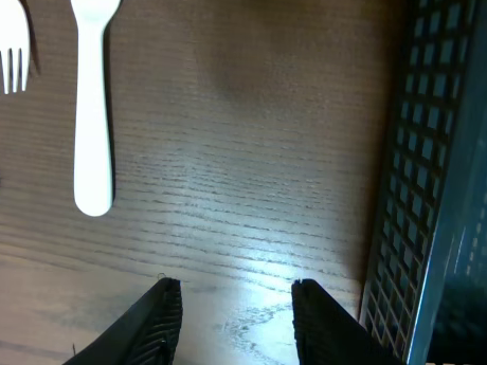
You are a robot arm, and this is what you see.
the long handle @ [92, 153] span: 10.3 cm.
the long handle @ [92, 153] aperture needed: 1.7 cm.
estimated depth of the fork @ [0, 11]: 17.4 cm.
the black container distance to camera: 20.6 cm.
